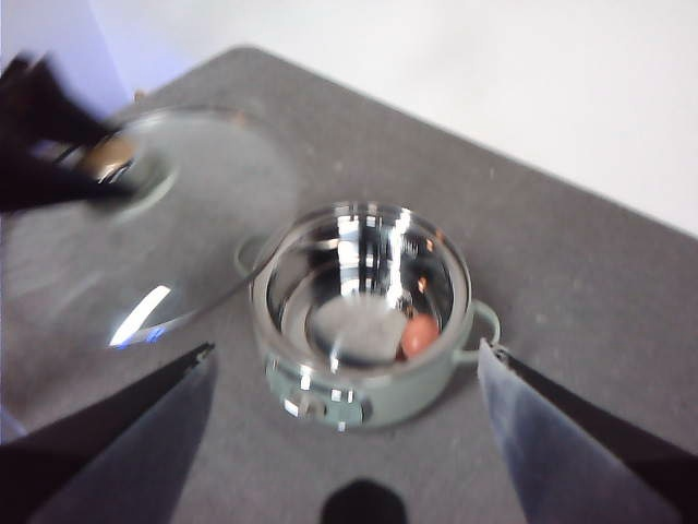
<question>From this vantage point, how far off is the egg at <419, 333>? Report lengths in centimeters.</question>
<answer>Roughly 54.6cm from the viewpoint.</answer>
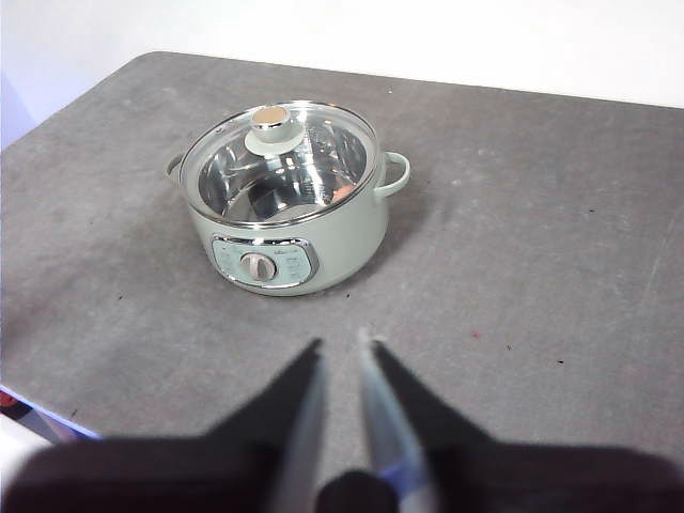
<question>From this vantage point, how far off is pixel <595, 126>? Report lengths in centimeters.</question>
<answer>Roughly 76.7cm from the viewpoint.</answer>
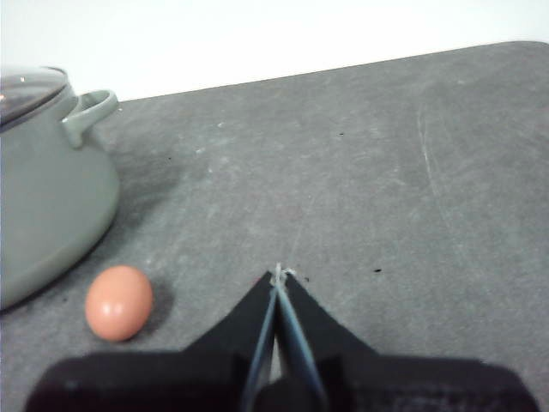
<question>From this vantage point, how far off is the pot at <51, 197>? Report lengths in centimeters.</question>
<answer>Roughly 29.7cm from the viewpoint.</answer>
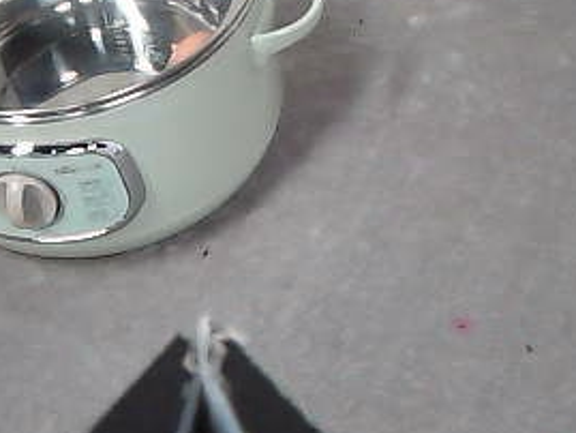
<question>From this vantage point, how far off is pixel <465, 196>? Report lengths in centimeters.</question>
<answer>Roughly 61.2cm from the viewpoint.</answer>
